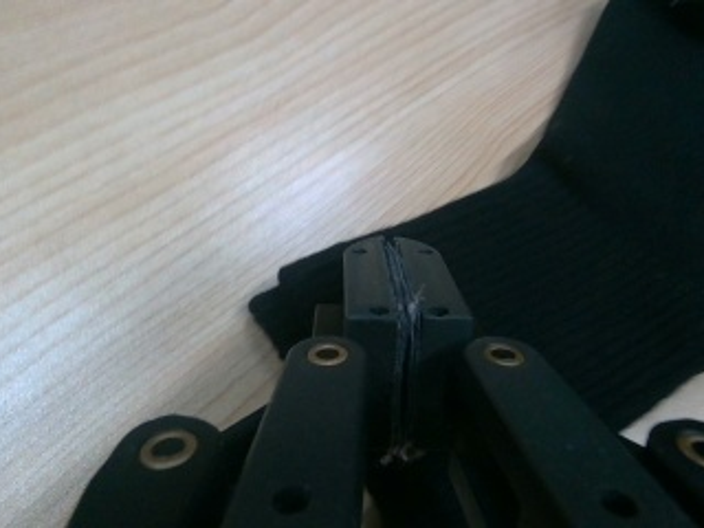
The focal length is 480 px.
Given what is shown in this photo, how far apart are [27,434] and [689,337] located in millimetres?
160

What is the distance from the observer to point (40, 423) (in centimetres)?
9.9

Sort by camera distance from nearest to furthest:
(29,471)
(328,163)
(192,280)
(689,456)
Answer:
(689,456) → (29,471) → (192,280) → (328,163)

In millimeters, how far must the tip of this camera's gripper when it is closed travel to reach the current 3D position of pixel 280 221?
41

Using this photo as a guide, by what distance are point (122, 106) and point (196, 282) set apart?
63mm

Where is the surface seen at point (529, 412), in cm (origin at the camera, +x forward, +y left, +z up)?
(6.1, -2.3, -1.9)

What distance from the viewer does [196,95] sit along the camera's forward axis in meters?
0.149

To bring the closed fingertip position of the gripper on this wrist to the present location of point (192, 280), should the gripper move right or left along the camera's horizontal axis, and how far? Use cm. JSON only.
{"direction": "left", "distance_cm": 4.9}

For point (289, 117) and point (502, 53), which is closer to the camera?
point (289, 117)

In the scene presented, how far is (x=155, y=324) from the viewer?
0.375 ft

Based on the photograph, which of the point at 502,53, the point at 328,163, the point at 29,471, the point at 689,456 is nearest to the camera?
the point at 689,456

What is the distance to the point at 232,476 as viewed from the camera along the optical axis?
62 millimetres

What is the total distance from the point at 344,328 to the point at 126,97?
111 mm

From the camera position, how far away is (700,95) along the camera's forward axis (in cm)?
19.8

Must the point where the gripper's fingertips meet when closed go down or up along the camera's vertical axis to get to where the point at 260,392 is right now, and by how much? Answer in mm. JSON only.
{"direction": "down", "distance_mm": 24}

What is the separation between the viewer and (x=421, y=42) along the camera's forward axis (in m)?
0.185

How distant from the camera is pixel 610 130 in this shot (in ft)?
0.585

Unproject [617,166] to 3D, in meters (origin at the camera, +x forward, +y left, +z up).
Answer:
(0.169, -0.093, 0.034)

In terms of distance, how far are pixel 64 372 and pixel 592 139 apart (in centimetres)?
18.1

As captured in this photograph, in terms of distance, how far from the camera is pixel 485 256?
12.8cm

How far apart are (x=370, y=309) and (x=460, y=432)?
0.080 feet

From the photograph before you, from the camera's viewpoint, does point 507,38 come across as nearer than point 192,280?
No

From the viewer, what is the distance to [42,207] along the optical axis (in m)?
0.122

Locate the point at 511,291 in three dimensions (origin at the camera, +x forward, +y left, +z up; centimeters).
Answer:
(12.2, -4.0, -0.7)

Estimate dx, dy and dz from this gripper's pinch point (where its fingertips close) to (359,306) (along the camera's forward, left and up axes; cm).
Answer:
(-3.0, 0.7, -0.1)

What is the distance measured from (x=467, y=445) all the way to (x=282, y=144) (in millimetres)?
106
